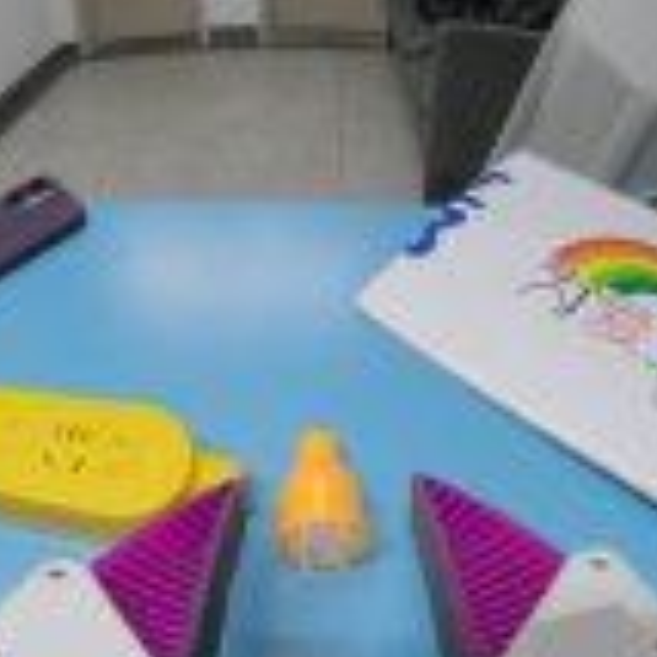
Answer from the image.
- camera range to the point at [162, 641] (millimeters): 85
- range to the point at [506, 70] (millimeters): 1387
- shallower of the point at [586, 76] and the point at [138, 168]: point at [586, 76]
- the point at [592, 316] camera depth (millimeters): 286
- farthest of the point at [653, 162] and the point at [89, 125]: point at [89, 125]
